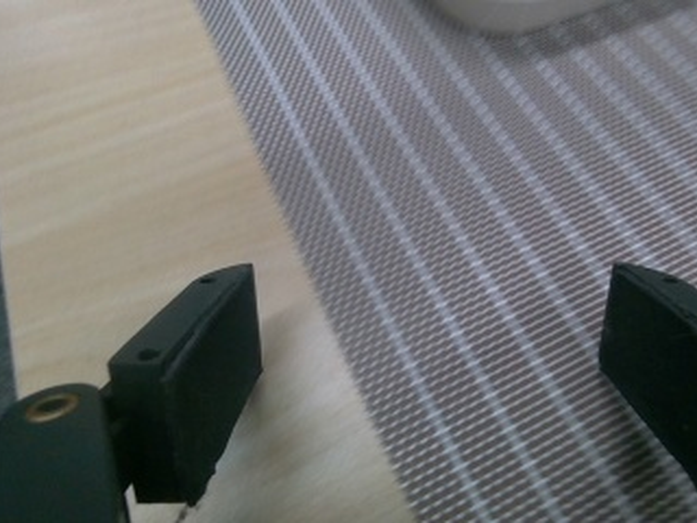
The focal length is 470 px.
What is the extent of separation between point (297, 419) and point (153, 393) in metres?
0.042

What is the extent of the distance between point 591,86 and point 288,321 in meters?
0.111

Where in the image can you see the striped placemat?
[532, 219]

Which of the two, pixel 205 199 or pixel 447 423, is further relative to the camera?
pixel 205 199

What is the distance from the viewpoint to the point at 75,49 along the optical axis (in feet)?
0.526

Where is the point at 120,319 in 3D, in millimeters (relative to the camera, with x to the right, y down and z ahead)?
(-54, 14, 117)

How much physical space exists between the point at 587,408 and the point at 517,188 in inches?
2.25

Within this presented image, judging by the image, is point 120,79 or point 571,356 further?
point 120,79

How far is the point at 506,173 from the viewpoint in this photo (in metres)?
0.124

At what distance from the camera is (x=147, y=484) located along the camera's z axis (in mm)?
69

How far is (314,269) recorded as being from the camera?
0.385 feet

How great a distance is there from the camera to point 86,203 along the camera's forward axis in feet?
0.435

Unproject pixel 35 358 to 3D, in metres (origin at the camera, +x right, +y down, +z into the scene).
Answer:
(-0.072, 0.023, 0.115)

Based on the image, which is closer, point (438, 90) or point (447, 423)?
point (447, 423)

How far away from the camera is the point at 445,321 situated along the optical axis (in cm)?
10.8

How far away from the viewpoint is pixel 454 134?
13.2 cm

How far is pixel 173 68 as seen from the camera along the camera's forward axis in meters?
0.153

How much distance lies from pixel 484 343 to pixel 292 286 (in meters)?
0.047
